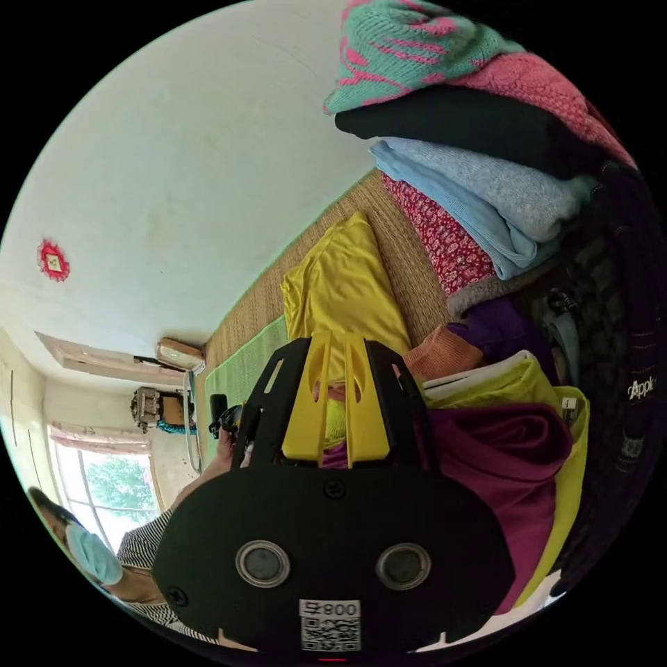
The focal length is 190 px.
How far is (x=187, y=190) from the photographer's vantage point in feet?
1.156

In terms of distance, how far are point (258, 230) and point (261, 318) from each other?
30.4 centimetres

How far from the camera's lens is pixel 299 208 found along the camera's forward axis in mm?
532

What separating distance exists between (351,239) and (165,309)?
960 mm

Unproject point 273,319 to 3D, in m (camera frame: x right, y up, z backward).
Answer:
(-0.198, 0.062, -0.588)

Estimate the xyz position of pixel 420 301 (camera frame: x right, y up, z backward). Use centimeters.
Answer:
(14.6, 6.8, -32.2)

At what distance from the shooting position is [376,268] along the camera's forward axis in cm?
37.2

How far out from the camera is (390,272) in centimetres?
37.0

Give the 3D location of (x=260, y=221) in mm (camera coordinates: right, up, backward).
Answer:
(-249, 384, -538)

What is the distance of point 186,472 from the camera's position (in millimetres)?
2080

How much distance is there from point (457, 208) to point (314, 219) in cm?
49.6

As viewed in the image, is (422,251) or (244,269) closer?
(422,251)

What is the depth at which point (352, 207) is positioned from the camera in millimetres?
461

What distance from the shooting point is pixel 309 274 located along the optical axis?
489 millimetres

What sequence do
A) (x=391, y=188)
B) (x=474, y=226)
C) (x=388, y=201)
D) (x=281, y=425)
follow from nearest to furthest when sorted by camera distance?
(x=281, y=425) < (x=474, y=226) < (x=391, y=188) < (x=388, y=201)

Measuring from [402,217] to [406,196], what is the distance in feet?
0.322

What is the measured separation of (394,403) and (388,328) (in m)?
0.278

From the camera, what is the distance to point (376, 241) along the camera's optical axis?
394 millimetres

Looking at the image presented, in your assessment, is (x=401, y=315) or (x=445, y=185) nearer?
(x=445, y=185)

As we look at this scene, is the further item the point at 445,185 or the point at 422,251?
the point at 422,251

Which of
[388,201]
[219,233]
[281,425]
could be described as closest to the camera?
[281,425]

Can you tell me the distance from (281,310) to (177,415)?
8.746ft

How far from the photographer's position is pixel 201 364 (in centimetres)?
112.5
